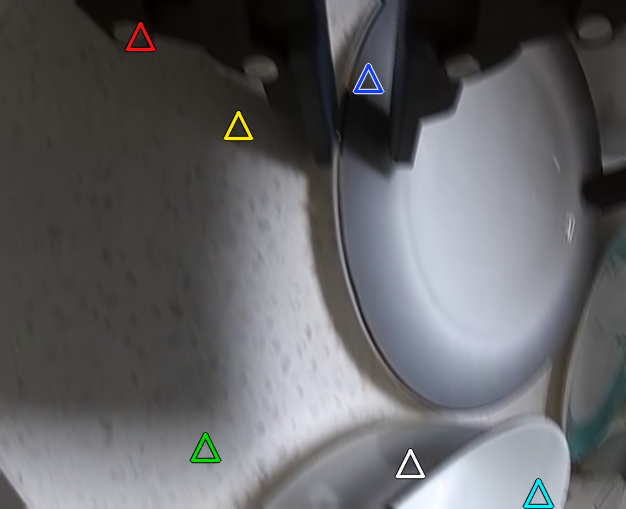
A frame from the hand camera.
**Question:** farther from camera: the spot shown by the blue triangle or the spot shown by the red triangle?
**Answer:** spot shown by the blue triangle

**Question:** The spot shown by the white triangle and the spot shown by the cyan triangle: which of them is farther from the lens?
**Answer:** spot shown by the cyan triangle

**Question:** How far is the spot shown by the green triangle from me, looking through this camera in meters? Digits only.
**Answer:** 0.126

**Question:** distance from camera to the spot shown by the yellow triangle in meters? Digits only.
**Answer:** 0.121

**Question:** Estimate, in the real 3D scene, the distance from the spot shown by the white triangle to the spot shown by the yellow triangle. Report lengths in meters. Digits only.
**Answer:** 0.106

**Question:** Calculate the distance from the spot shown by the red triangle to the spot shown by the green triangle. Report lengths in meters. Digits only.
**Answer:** 0.116

